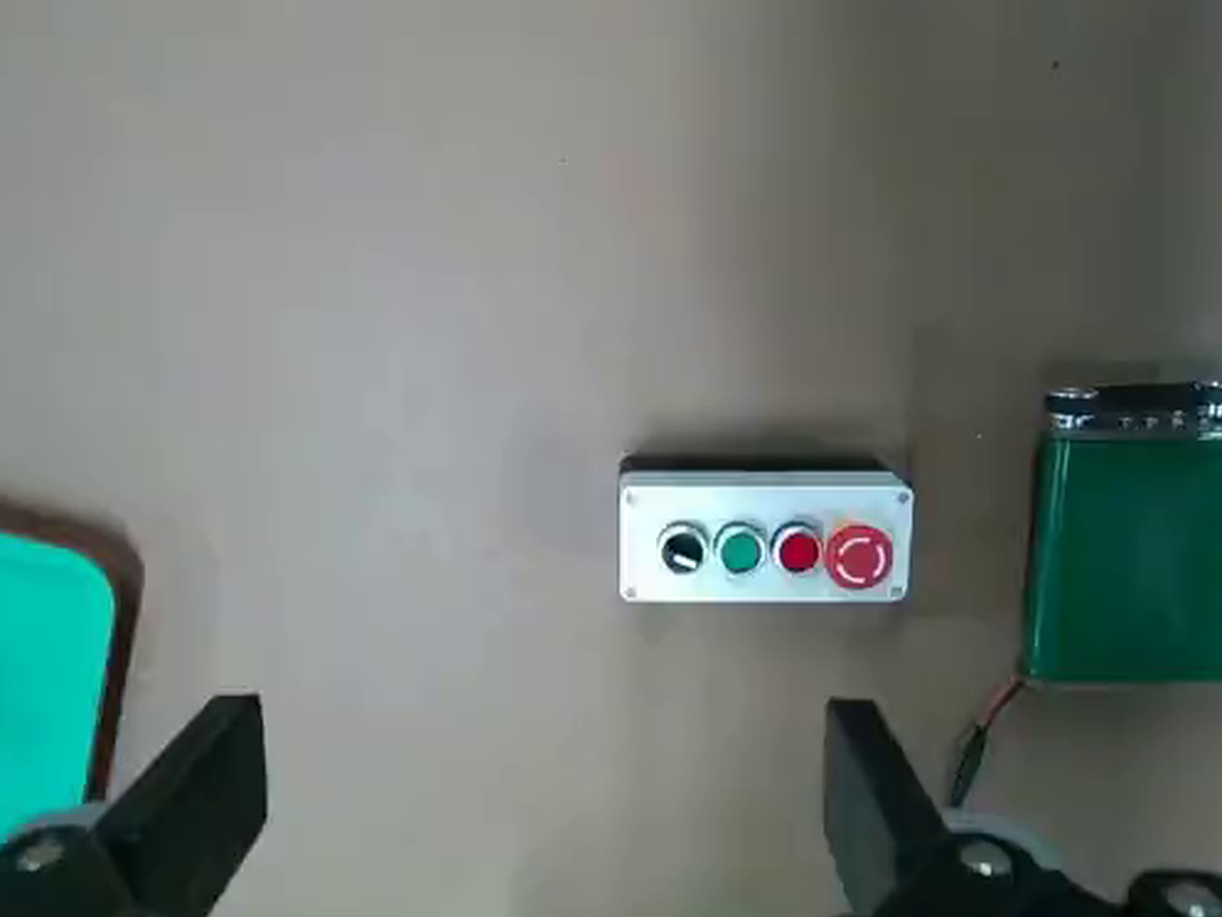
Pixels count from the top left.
How far should the jaws open to grab the red button at (x=861, y=549)? Tell me briefly.
Answer:
Approximately 36 millimetres.
What's the depth to the red button at (x=861, y=549)? Tell me briefly.
Answer:
It's about 541 millimetres away.
